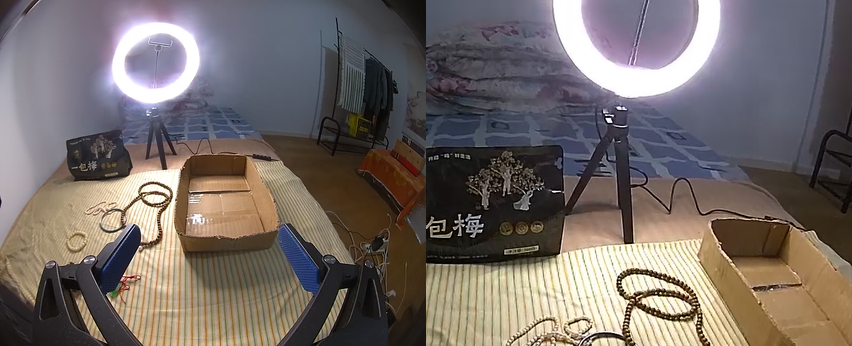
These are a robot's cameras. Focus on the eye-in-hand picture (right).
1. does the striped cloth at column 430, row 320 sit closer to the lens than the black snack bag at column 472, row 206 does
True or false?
True.
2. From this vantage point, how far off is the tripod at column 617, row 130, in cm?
56.1
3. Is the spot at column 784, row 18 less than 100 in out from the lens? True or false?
True.
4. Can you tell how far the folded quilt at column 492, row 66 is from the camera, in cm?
117.5
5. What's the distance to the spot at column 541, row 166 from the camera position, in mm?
471
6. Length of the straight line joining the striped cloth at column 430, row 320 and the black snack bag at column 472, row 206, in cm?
15.5
